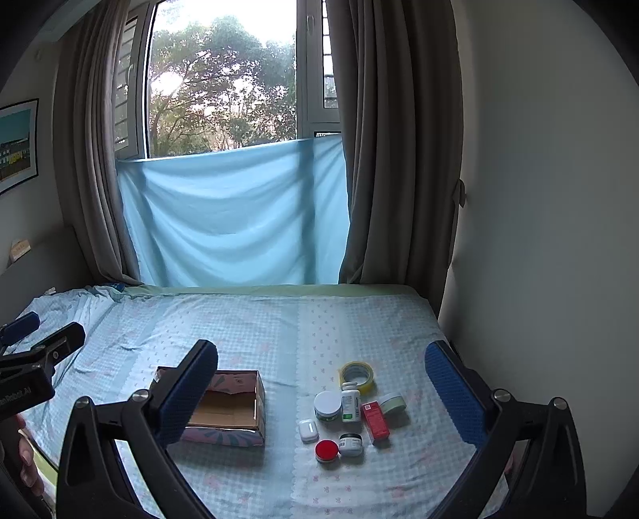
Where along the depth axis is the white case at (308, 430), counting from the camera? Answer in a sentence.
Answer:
The white case at (308, 430) is at a depth of 20 inches.
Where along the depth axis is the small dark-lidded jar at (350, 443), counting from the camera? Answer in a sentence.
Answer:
The small dark-lidded jar at (350, 443) is at a depth of 17 inches.
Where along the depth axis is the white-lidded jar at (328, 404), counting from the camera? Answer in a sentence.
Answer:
The white-lidded jar at (328, 404) is at a depth of 21 inches.
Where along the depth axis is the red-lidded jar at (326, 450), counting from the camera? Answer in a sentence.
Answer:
The red-lidded jar at (326, 450) is at a depth of 17 inches.
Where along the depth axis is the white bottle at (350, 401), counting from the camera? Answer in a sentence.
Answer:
The white bottle at (350, 401) is at a depth of 21 inches.
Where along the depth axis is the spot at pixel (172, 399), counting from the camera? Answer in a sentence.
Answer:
The spot at pixel (172, 399) is at a depth of 3 inches.
